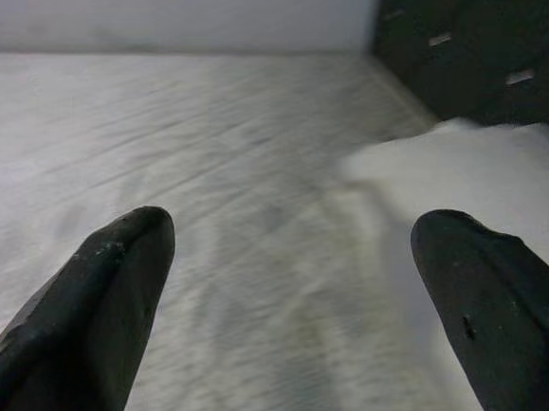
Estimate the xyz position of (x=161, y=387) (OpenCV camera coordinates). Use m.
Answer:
(-0.113, 0.184, 0.388)

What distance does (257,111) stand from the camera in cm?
90.3

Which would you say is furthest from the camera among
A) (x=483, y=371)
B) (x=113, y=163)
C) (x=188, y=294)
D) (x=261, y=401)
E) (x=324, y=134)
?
(x=324, y=134)

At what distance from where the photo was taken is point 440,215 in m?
0.097

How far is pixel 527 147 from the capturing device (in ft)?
1.538

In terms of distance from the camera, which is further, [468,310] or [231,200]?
[231,200]

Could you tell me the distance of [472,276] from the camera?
7.6cm

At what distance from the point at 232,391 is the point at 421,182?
31.0 cm

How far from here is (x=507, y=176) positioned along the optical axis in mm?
415

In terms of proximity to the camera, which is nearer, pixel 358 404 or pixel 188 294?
pixel 358 404

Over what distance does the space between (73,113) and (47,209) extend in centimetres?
35.7

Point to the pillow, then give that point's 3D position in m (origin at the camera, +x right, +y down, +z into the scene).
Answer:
(468, 156), at (0.232, -0.058, 0.459)

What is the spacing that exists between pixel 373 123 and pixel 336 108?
10.4 centimetres

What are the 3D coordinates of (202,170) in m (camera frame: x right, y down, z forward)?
(-0.130, -0.063, 0.700)

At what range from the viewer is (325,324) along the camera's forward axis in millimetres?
463

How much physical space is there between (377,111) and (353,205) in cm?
46.1

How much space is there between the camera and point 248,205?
62.5 cm

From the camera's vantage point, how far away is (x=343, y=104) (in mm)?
953
